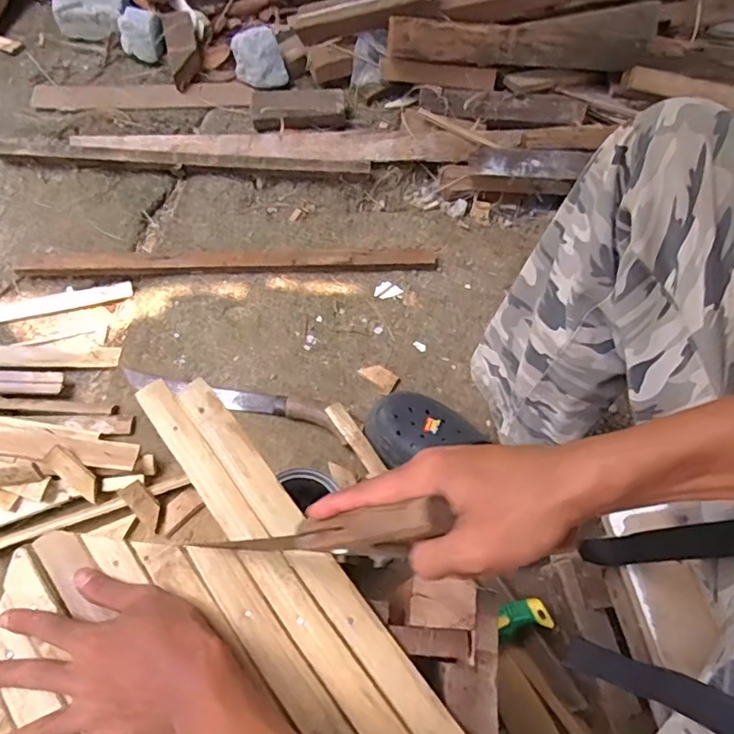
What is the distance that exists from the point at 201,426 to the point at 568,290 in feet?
1.179

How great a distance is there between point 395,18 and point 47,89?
2.196ft

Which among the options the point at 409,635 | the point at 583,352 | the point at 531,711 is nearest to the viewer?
the point at 409,635

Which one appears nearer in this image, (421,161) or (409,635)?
(409,635)

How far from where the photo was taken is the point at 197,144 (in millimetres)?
984

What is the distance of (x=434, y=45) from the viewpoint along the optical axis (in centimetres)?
97.2

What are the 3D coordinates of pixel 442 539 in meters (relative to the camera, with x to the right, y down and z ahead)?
(0.038, 0.088, 0.280)

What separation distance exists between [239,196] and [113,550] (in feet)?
2.319

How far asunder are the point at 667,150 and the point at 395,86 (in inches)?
29.24

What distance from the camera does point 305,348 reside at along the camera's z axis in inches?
33.45

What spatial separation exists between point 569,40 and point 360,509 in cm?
104.6

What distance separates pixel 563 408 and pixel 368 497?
315 mm

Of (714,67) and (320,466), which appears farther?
(714,67)

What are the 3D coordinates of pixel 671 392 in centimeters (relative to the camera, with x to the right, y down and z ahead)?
(24.9, 2.1, 45.2)

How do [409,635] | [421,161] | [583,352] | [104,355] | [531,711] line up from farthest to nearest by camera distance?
[421,161]
[104,355]
[531,711]
[583,352]
[409,635]

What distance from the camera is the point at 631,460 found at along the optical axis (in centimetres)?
27.7

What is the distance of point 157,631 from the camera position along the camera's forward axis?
0.381 m

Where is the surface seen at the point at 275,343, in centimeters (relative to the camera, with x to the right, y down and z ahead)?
(-14.0, -3.7, 85.0)

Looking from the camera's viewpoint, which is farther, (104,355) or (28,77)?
(28,77)

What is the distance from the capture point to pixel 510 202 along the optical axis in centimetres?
102.2

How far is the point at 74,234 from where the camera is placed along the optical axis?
93.2cm

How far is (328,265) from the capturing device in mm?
897

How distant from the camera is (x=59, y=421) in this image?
2.513 ft
